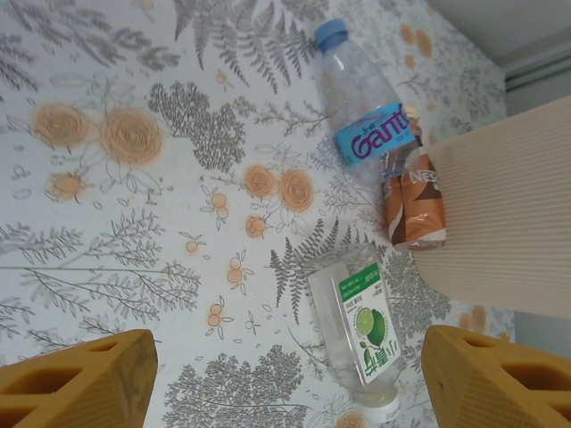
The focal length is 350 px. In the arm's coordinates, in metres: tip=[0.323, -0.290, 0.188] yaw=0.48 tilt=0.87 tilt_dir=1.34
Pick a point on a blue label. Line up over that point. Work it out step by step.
Blue label: pixel (384, 129)
Going straight down, the gripper lands at: (127, 306)
Gap right in the picture ≈ 0.190 m
Gap up in the picture ≈ 0.144 m
Picture right, in the arm's axes = (cos(yaw), sin(yaw)) = (cos(0.48), sin(0.48)) = (0.887, 0.462)
Picture up, in the arm's axes = (-sin(yaw), cos(yaw)) = (-0.462, 0.887)
Move = gap right * picture right + gap up * picture up = 0.190 * (0.887, 0.462) + 0.144 * (-0.462, 0.887) = (0.102, 0.216) m
Target = tip + move = (0.323, -0.290) + (0.102, 0.216) = (0.425, -0.074) m
Distance to move = sqrt(0.102^2 + 0.216^2) = 0.239 m
Already lined up (within 0.02 m)? 0.239 >= 0.02, so no
